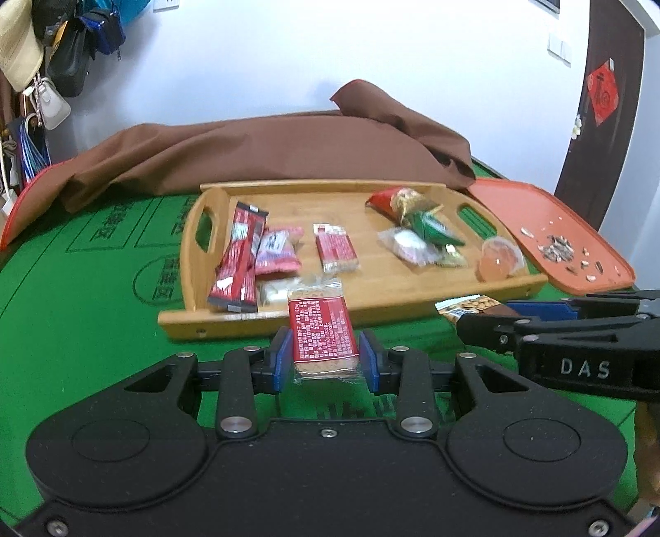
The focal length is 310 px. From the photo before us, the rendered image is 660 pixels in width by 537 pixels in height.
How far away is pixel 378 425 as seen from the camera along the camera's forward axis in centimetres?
6.1

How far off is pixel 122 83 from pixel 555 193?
1896 millimetres

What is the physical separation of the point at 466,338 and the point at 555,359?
7.1 centimetres

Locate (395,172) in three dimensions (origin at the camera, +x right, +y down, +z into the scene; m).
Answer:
(0.110, -0.145, 0.484)

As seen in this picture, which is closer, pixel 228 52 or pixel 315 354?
pixel 315 354

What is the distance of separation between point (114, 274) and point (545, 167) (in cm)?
157.8

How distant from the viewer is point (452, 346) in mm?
237

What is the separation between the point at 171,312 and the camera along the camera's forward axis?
0.203m

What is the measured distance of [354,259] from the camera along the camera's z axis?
0.977 feet

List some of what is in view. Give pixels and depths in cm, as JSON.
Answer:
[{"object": "pink jelly cup", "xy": [499, 258], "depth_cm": 28.3}, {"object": "brown cloth", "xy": [268, 153], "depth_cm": 43.7}, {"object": "red wafer packet", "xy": [321, 326], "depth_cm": 16.6}, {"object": "wooden tray", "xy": [194, 326], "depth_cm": 20.5}]

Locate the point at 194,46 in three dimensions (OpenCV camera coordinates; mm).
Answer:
(-402, -639, 691)

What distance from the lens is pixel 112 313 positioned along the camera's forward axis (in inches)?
8.95

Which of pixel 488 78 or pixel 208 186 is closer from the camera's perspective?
pixel 208 186

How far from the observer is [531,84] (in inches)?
35.08

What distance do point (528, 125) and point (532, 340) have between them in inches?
51.81

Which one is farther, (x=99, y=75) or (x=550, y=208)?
(x=99, y=75)

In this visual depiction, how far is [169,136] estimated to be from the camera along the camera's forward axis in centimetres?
39.5

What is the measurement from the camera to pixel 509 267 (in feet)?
0.932
